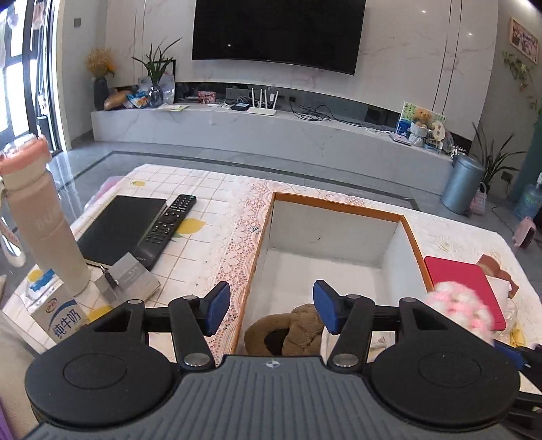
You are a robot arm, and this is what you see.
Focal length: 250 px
Give the pixel coordinates of the orange-rimmed box.
<338, 206>
What depth does the camera see the black notebook at, in millimeters? Number only.
422
What's the distance to point <234, 124> from the camera position, in millimeters? Number only.
1679
In this picture, how far from the camera is point <69, 258>, in millimeters? Number only.
288
From the camera's viewpoint, is the brown plush toy closer in than point <330, 40>? True or false?
true
